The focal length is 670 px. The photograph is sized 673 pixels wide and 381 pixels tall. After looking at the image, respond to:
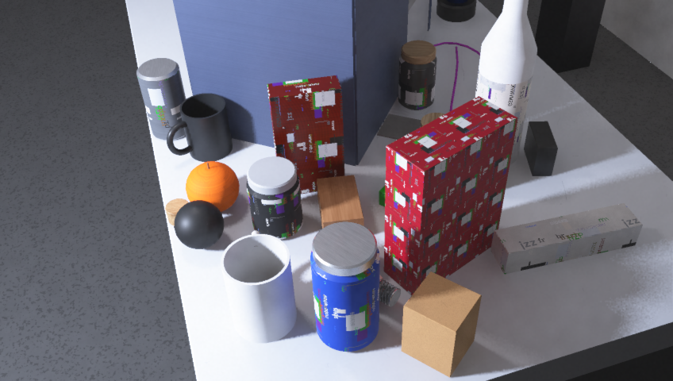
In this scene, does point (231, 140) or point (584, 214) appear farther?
point (231, 140)

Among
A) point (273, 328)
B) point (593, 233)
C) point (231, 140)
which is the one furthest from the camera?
point (231, 140)

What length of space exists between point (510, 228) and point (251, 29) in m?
0.451

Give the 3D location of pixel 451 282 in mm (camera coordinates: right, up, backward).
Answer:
(129, -103, -757)

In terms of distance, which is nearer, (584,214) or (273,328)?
(273,328)

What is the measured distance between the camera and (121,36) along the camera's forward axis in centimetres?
276.6

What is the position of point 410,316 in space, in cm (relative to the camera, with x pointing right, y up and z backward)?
(8.1, -13.8, -73.7)

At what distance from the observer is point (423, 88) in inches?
44.03

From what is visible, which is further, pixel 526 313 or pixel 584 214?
pixel 584 214

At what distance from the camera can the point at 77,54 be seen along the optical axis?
8.750ft

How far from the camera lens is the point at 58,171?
2.123m

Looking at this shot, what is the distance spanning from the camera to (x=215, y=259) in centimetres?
91.0

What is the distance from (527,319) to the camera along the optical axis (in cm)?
81.9

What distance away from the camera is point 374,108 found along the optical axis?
3.484 ft

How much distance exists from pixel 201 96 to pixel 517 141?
1.623ft

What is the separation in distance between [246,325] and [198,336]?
71mm

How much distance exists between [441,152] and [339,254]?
15.8 centimetres

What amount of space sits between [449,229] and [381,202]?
18.2cm

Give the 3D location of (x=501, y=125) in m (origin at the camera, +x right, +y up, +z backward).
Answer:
(0.187, 0.073, -0.764)

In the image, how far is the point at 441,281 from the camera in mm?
758

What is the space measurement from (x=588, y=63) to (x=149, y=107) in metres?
1.871

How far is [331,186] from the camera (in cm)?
95.6

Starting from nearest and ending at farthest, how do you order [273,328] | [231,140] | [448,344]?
[448,344], [273,328], [231,140]
